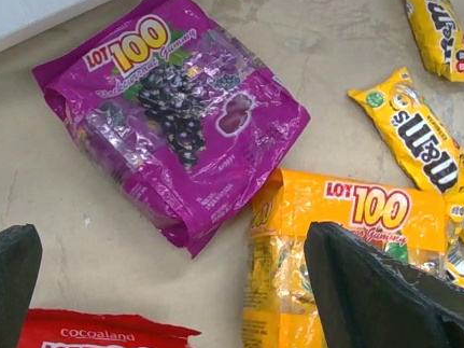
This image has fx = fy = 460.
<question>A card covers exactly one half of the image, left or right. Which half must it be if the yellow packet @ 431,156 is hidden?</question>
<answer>Right</answer>
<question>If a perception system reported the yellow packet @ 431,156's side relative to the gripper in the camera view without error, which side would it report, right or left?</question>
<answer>Right</answer>
